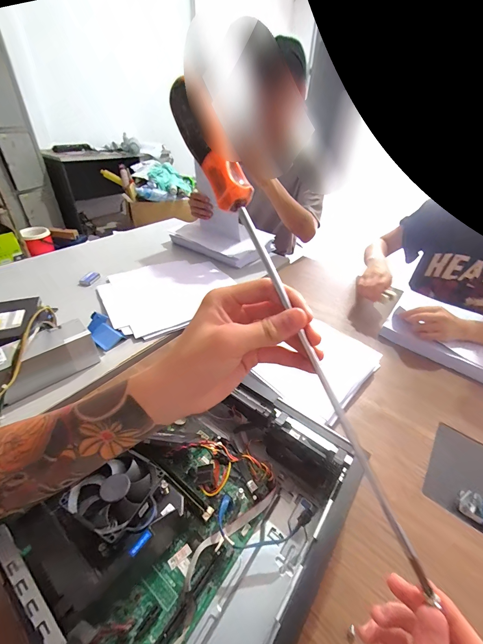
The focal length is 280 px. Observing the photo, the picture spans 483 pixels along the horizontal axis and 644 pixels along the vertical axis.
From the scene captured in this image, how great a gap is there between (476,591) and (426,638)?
0.223 meters

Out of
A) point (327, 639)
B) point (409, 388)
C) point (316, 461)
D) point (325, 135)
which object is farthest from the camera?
point (325, 135)

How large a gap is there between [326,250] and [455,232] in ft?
1.853

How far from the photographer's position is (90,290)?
74.9 cm

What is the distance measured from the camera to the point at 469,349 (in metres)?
0.617

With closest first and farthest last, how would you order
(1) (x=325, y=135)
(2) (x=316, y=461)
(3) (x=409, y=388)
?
(2) (x=316, y=461)
(3) (x=409, y=388)
(1) (x=325, y=135)

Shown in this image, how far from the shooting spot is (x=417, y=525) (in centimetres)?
35.9

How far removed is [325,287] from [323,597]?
0.714m

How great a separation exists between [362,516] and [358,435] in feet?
0.385

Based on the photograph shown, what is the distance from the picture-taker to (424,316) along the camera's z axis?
60.8cm

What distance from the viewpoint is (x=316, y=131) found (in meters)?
1.015

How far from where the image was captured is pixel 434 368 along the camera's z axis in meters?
0.599

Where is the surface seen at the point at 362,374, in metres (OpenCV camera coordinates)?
(0.229, 0.098, 0.522)

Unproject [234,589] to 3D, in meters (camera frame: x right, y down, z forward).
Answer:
(-0.007, 0.290, 0.300)

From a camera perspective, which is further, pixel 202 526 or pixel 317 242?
pixel 317 242

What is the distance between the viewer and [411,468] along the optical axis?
418 mm

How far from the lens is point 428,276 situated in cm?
86.5

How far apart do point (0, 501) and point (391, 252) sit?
1068 mm

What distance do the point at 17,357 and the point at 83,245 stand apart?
0.738 meters

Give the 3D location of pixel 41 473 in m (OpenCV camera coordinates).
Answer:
(-0.159, 0.120, 0.220)

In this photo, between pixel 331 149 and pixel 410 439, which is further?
pixel 331 149

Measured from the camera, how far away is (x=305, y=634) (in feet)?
0.928

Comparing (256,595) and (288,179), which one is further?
(288,179)
